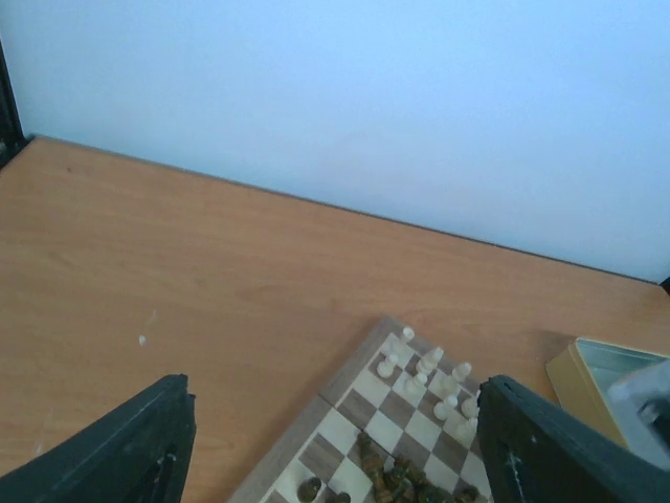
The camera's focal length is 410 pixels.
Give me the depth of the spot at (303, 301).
49.3 centimetres
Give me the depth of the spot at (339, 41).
50.3 centimetres
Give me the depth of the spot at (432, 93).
55.3 centimetres
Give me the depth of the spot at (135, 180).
55.3 centimetres
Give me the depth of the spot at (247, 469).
34.2 centimetres
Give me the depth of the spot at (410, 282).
57.7 centimetres
